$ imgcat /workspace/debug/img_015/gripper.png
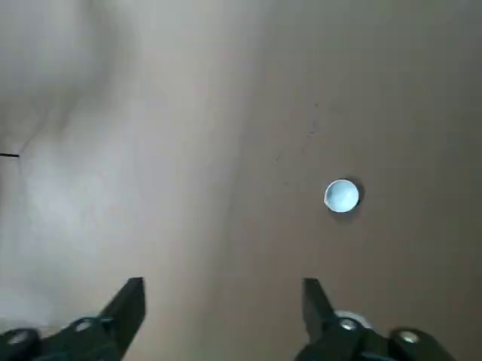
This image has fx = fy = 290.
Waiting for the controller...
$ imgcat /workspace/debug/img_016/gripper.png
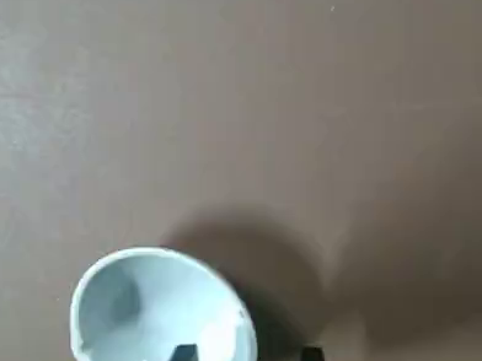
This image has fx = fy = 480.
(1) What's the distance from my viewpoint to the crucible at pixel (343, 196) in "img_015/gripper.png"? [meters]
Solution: Depth: 0.594m.
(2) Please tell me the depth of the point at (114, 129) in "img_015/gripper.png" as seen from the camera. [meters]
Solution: About 0.605m from the camera.
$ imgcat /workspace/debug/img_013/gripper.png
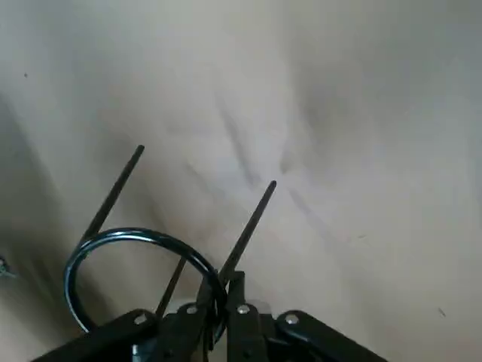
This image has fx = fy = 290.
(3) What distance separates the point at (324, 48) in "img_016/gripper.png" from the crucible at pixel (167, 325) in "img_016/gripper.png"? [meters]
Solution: About 0.112m.
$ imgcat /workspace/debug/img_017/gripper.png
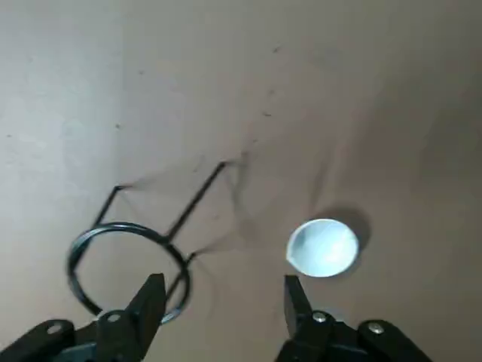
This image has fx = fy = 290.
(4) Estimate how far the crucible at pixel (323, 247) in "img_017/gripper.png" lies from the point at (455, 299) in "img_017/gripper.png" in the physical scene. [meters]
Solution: 0.168m
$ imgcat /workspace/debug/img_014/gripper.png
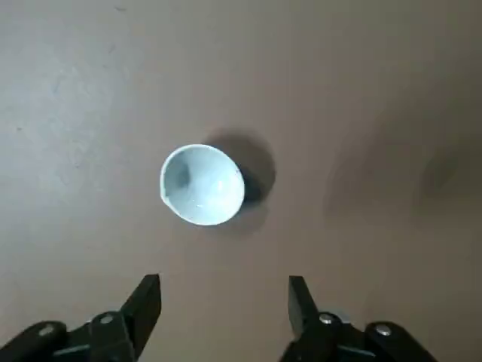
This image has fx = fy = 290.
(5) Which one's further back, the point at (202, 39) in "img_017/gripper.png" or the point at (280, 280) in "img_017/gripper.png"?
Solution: The point at (280, 280) in "img_017/gripper.png", I'd say.
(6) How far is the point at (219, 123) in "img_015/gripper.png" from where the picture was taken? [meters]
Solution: 0.596m or so.
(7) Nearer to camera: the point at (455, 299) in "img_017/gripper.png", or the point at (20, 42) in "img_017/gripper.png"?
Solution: The closer one is the point at (20, 42) in "img_017/gripper.png".
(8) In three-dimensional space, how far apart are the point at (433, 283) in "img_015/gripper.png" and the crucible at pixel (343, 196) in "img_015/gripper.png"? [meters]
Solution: Somewhere around 0.275m.
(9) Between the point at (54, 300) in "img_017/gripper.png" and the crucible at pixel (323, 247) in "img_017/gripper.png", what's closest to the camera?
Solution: The closer one is the crucible at pixel (323, 247) in "img_017/gripper.png".
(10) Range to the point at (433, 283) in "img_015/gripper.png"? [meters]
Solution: Somewhere near 0.615m.
